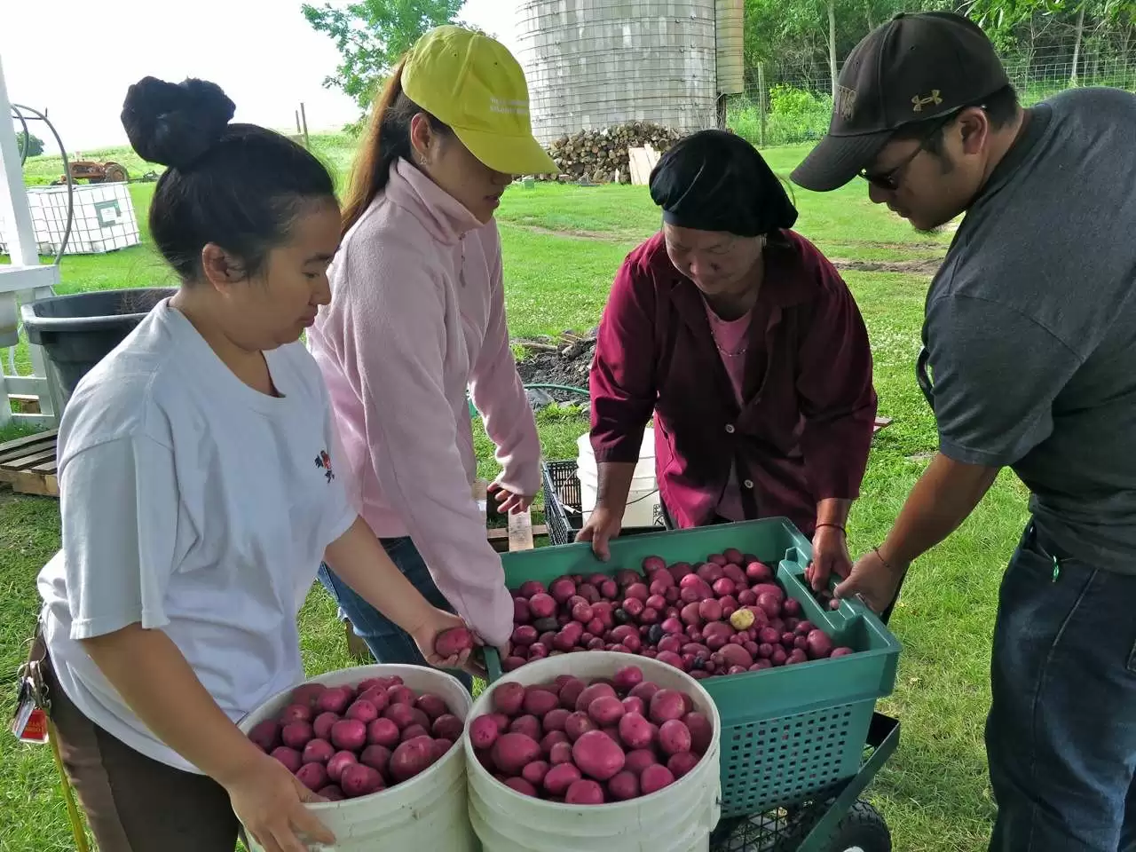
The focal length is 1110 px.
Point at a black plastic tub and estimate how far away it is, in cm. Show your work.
Position in the image: (85, 328)
Edge pixels: (43, 350), (175, 287)
Apparent span = √((175 - 43)² + (350 - 287)²) = 146 px
Actual span ≈ 39.7 cm
Distance from the camera = focal length · actual span / apparent span = 1110 · 39.7 / 146 = 301.8 cm
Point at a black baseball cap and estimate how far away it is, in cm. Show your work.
Position in the image: (901, 89)
Edge pixels: (792, 177), (978, 27)
Apparent span = √((978 - 792)² + (177 - 27)²) = 239 px
Actual span ≈ 30.5 cm
Distance from the camera = focal length · actual span / apparent span = 1110 · 30.5 / 239 = 141.7 cm
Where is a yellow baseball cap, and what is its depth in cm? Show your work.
Position in the image: (476, 98)
Edge pixels: (422, 35), (542, 174)
Apparent span = √((542 - 422)² + (174 - 35)²) = 184 px
Actual span ≈ 25.0 cm
Distance from the camera = focal length · actual span / apparent span = 1110 · 25.0 / 184 = 150.8 cm
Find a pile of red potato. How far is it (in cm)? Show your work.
Position in the image: (673, 618)
Edge pixels: (516, 615), (850, 649)
Apparent span = √((850 - 516)² + (649 - 615)²) = 336 px
Actual span ≈ 51.3 cm
Distance from the camera = focal length · actual span / apparent span = 1110 · 51.3 / 336 = 169.5 cm
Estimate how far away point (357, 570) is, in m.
1.541
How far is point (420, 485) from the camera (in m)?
1.500
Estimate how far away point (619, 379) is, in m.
2.024
